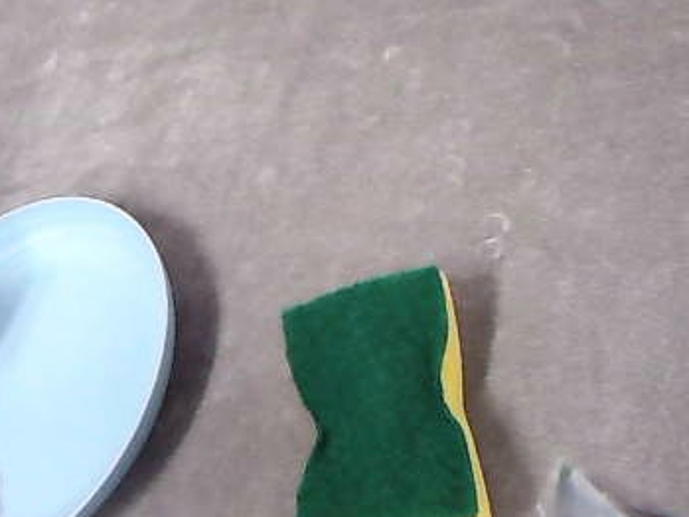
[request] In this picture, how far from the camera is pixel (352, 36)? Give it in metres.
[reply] ~0.471 metres
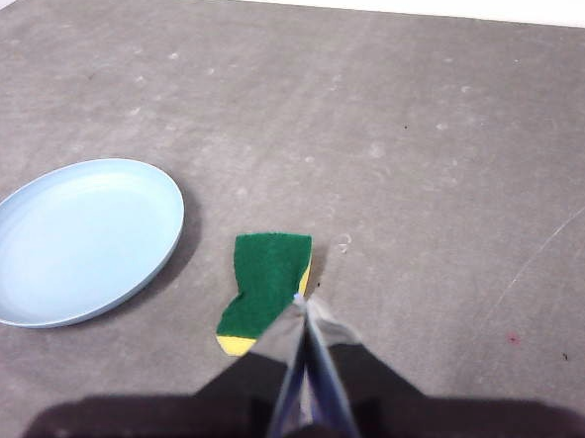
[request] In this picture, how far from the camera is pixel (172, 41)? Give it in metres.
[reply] ~0.727 metres
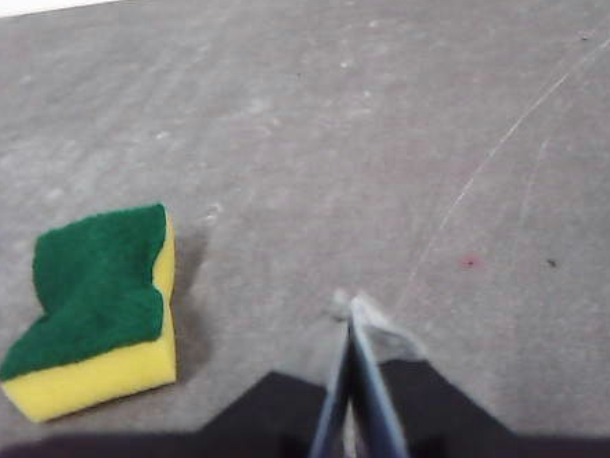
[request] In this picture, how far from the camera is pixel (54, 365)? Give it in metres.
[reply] ~0.266 metres
